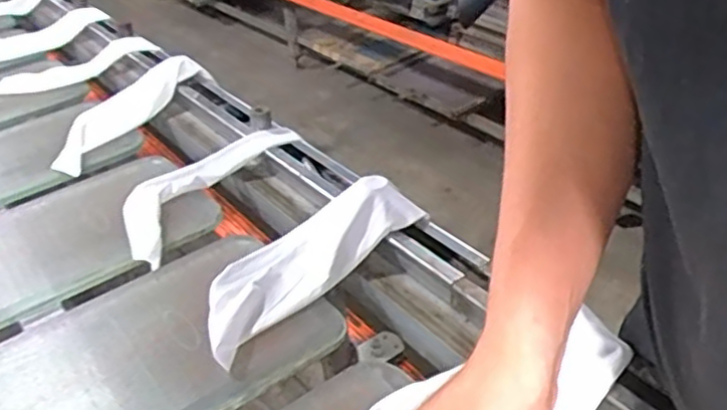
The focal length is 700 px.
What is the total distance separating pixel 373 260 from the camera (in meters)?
0.65

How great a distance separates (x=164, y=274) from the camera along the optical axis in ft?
2.22

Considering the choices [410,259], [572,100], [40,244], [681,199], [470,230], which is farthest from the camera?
[470,230]

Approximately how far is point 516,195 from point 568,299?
2.60 inches

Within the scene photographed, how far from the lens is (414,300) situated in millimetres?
611

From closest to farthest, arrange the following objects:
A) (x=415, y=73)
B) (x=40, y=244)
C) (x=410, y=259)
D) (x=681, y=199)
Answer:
(x=681, y=199), (x=410, y=259), (x=40, y=244), (x=415, y=73)

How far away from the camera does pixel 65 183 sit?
2.755 feet

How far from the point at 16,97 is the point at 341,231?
25.04 inches

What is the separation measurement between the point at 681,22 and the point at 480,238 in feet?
6.05

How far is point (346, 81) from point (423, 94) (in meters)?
0.49

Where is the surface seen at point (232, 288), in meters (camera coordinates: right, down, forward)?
(-0.120, 0.077, 0.643)

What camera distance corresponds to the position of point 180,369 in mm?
574

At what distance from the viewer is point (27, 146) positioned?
913 mm

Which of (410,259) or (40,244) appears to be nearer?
(410,259)

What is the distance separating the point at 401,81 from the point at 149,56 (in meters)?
1.58

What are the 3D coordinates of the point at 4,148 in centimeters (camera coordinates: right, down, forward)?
(-46.4, -7.3, 90.3)

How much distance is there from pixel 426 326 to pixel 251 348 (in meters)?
0.15

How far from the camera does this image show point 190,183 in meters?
0.80

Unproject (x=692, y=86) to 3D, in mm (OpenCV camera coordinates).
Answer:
(114, -41, 243)

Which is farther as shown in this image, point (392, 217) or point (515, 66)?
point (392, 217)

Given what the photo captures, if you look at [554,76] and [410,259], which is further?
[410,259]

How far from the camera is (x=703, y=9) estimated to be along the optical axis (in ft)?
0.73

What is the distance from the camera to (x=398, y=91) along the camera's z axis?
2.59 metres
